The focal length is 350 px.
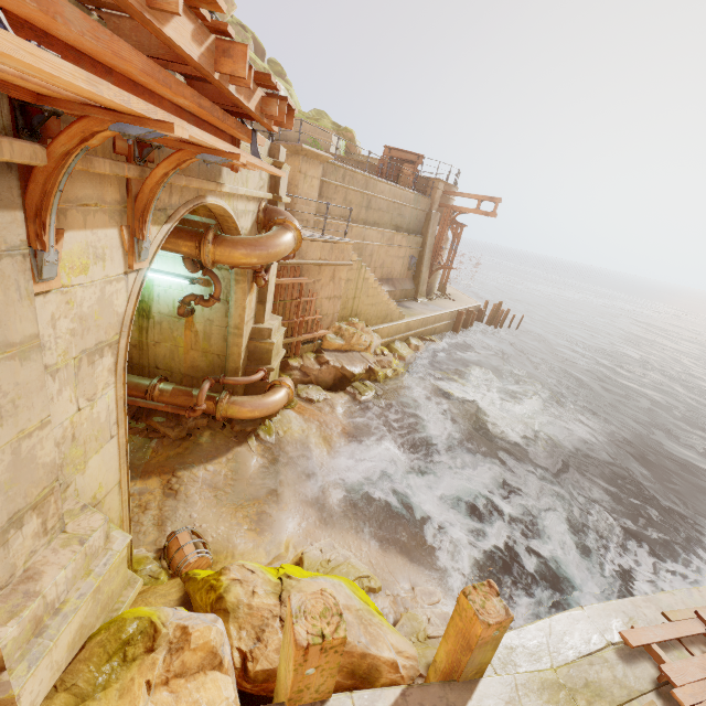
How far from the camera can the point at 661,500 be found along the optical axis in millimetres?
11867

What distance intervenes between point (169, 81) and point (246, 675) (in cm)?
528

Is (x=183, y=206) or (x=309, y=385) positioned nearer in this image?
(x=183, y=206)

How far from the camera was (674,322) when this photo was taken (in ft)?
211

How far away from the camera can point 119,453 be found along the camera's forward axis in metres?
4.02

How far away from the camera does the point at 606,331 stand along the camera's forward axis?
40.6m

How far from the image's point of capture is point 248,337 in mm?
8438

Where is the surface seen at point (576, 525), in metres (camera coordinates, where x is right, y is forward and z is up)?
(6.01, 9.49, -4.64)

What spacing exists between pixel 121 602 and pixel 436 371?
15047 millimetres

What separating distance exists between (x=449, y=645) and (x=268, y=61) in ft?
131

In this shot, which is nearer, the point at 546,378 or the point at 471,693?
the point at 471,693

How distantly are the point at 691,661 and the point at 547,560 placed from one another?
3.48 meters

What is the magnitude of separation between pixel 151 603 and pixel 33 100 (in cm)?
513

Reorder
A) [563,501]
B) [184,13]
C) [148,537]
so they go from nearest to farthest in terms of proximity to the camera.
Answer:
[184,13], [148,537], [563,501]

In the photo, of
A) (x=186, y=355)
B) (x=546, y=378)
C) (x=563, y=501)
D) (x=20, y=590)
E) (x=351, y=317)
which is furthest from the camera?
(x=546, y=378)

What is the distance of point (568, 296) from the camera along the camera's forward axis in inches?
2749

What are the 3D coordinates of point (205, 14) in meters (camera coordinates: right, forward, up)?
(-1.03, 2.48, 2.37)

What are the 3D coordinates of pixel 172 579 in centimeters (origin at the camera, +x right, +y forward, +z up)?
(-252, 494, -317)

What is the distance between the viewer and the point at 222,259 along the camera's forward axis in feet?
20.0

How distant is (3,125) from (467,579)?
8700mm

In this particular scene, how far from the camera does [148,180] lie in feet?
10.7

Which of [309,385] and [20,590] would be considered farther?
[309,385]

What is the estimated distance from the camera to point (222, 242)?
599 centimetres
